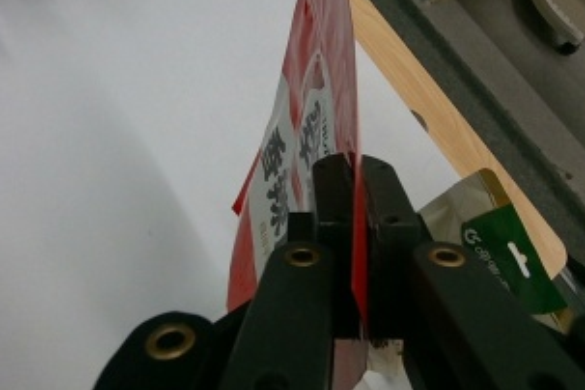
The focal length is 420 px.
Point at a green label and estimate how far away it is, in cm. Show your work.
Location: (493, 234)
Endpoints: (483, 215), (536, 314)
Apparent size = sqrt((536 - 483)^2 + (314 - 215)^2) = 112 px
Actual size: about 7.2 cm
Distance from the camera = focal length * actual size / apparent size = 420 * 7.2 / 112 = 27.0 cm
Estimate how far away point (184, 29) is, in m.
0.468
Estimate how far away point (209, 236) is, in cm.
37.8
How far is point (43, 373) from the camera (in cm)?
29.8
